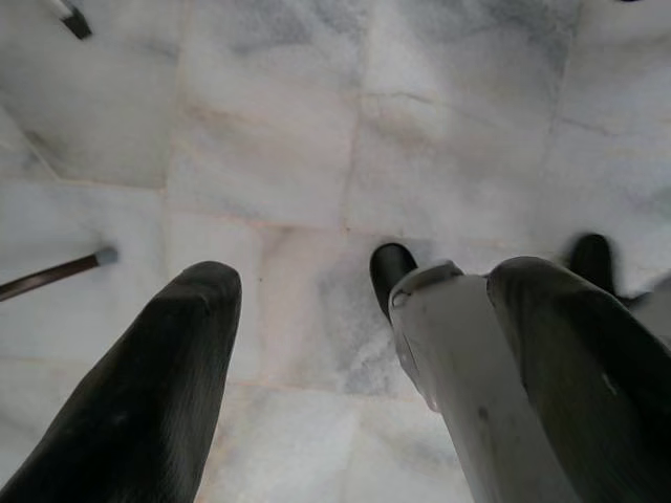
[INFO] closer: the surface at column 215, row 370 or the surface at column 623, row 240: surface at column 215, row 370
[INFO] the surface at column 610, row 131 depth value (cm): 60.2
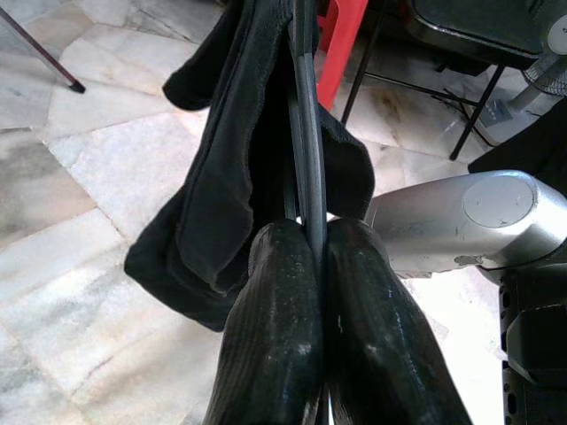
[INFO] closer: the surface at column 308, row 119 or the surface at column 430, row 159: surface at column 308, row 119
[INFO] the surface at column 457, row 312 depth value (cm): 94.6
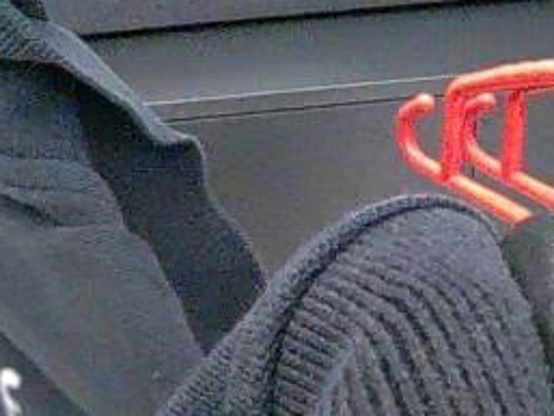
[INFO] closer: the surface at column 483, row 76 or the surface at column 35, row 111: surface at column 35, row 111
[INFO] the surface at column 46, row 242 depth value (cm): 20.7
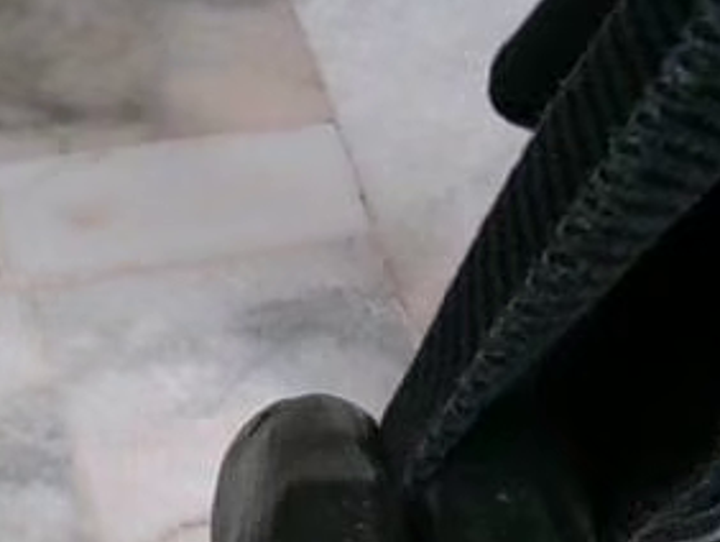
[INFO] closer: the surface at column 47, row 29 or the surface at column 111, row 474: surface at column 111, row 474
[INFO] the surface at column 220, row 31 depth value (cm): 94.5
